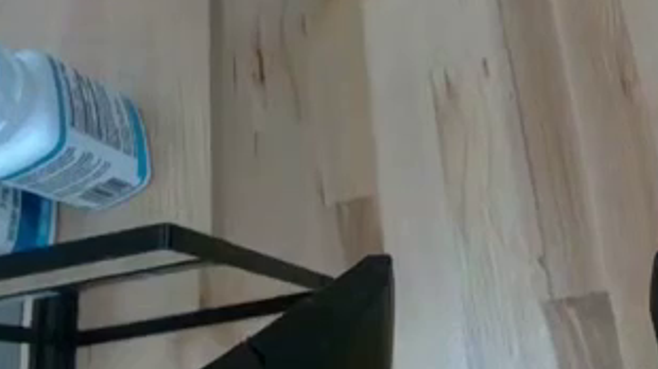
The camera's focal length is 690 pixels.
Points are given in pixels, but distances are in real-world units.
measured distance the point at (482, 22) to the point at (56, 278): 11.6 inches
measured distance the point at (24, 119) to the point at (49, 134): 0.4 inches
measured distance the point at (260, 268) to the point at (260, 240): 5.3 inches
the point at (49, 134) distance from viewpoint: 11.2 inches
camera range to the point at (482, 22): 17.7 inches
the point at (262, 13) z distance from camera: 20.8 inches
